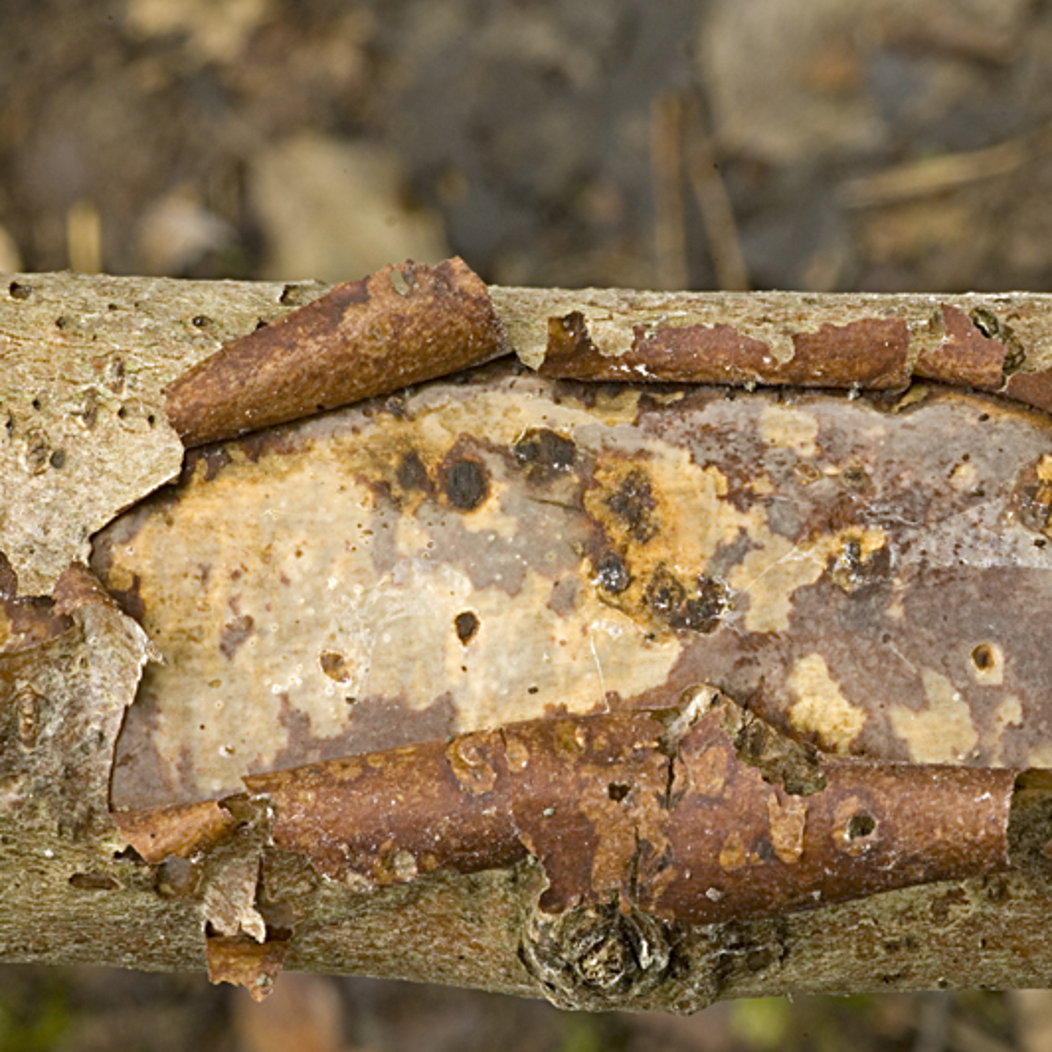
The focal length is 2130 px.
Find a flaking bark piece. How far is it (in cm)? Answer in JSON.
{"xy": [643, 813], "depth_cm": 12.1}
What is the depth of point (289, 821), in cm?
12.2
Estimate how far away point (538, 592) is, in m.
0.125
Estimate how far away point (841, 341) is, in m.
0.126
